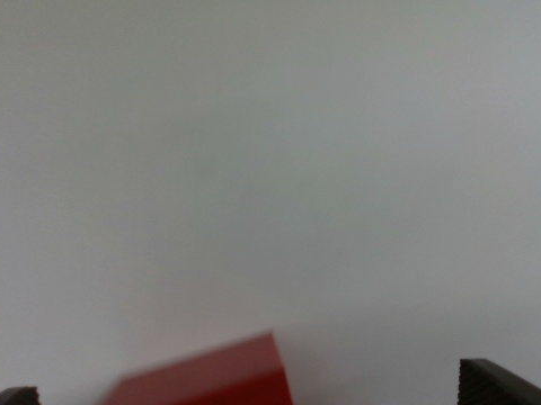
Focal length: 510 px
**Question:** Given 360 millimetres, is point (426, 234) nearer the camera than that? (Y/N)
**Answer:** Y

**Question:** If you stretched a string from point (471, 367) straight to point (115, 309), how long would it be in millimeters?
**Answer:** A string stretched from point (471, 367) to point (115, 309) would measure 117 millimetres.

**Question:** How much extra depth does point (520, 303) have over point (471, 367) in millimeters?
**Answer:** In this image, point (520, 303) is behind point (471, 367) by roughly 58 millimetres.

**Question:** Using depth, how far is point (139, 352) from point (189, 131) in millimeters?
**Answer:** The real-world distance between point (139, 352) and point (189, 131) is approximately 77 millimetres.

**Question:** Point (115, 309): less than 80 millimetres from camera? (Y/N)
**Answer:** N

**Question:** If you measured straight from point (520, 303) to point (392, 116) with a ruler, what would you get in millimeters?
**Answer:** A string stretched from point (520, 303) to point (392, 116) would measure 75 millimetres.

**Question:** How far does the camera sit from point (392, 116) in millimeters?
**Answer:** The camera sees point (392, 116) at a depth of 164 millimetres.

